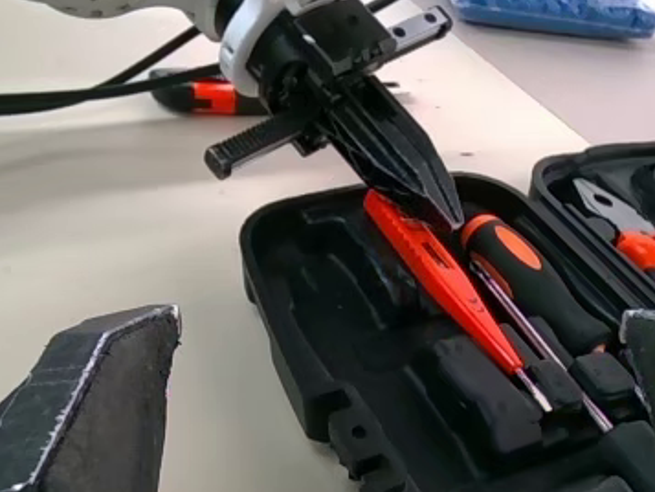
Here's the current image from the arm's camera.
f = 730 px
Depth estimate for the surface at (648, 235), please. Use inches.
12.4 in
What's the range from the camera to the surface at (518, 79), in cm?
50.5 cm
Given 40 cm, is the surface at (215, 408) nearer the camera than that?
yep
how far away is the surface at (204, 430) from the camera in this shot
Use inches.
9.5 in
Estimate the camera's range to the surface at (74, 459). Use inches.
2.5 in
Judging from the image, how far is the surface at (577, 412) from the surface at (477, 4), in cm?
39.6 cm
